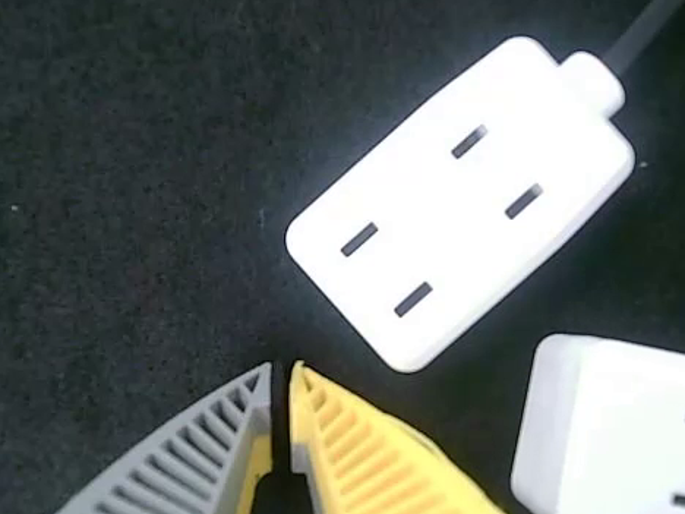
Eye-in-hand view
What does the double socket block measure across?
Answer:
Probably around 2.9 cm.
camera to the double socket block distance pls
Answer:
Depth: 9.7 cm.
